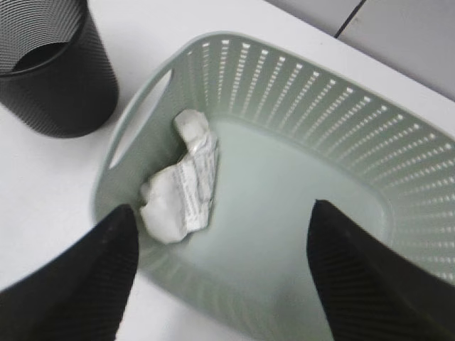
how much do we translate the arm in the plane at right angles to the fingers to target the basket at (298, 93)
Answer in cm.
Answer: right: 4.8 cm and up: 1.9 cm
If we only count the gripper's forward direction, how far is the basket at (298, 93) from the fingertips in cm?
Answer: 11.5 cm
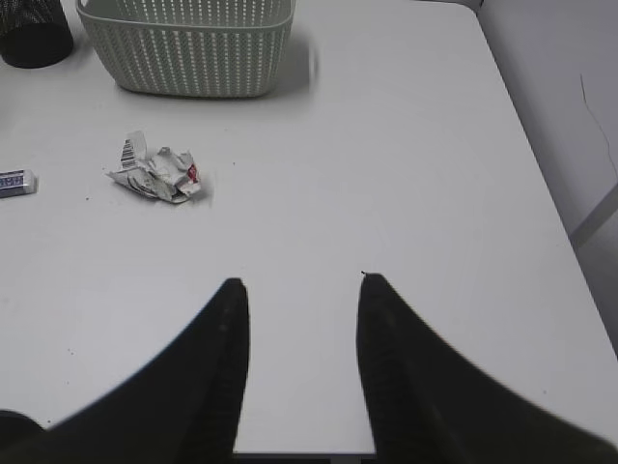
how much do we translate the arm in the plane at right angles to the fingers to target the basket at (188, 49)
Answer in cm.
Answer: left: 10.4 cm and up: 2.8 cm
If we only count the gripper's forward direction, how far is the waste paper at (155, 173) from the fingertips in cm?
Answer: 29.0 cm
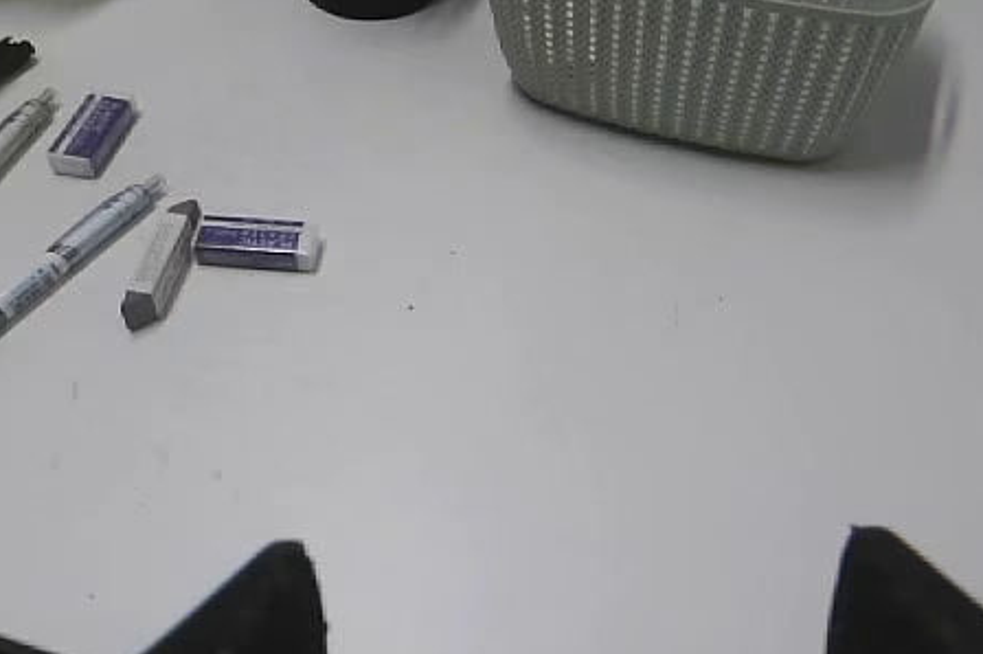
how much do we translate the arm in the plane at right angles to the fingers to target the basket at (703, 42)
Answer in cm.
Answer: right: 5.8 cm and up: 1.9 cm
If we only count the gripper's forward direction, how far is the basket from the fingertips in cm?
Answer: 38.1 cm
